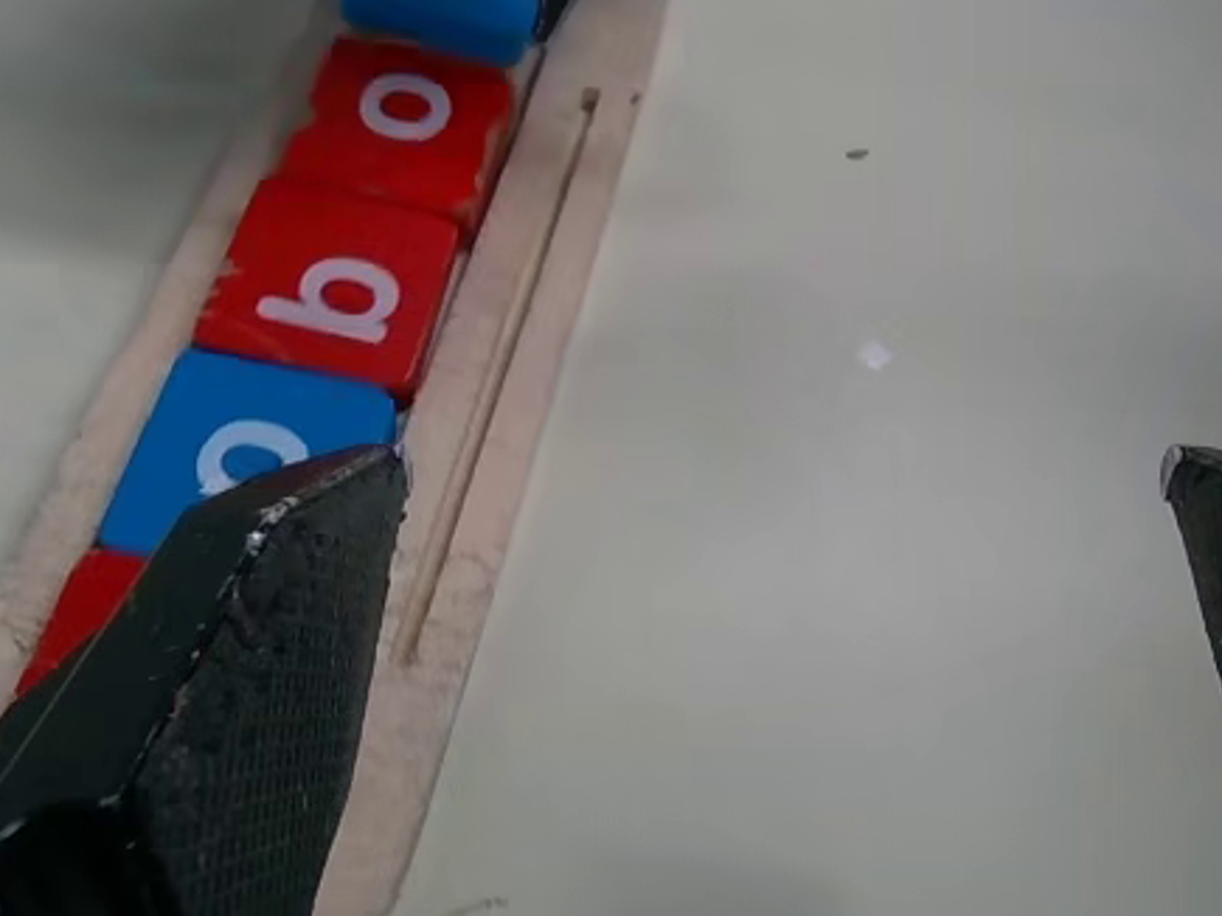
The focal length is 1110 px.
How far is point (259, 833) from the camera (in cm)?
7.0
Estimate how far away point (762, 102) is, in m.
0.203
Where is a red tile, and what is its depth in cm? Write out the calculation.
Position in the image: (330, 288)
Edges: (228, 257), (439, 315)
Apparent size = √((439 − 228)² + (315 − 257)²) = 219 px
True size ≈ 3.1 cm
Depth = focal length × true size / apparent size = 1110 × 3.1 / 219 = 15.7 cm
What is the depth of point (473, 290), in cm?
17.1
